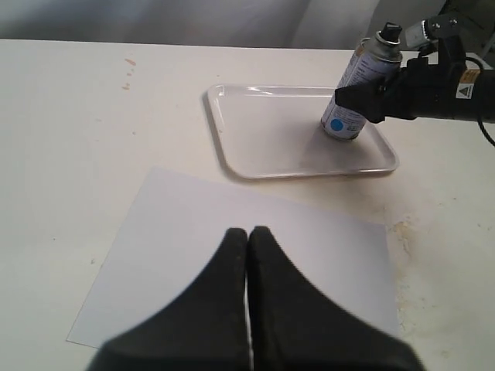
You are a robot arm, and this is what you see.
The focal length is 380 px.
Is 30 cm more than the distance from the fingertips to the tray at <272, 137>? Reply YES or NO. NO.
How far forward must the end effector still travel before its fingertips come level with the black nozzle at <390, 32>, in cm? About 38.9 cm along the axis.
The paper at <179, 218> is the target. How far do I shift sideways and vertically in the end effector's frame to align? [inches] The in-plane displacement from the gripper axis to the paper at <179, 218> amounts to 3.0 in left and 5.0 in down.
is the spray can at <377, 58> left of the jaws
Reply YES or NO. NO.
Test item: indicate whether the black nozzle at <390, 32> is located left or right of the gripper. The answer is right.
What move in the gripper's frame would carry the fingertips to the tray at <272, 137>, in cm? The hand-frame displacement from the fingertips to the tray at <272, 137> is 3.7 cm right, 7.9 cm down and 43.0 cm forward.
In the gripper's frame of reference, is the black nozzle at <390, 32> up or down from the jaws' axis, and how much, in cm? You'd move 6.3 cm up.
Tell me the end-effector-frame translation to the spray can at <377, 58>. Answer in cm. You'd move 15.8 cm right, 3.4 cm up and 38.3 cm forward.
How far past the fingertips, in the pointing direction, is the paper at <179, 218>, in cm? Close to 27.5 cm.
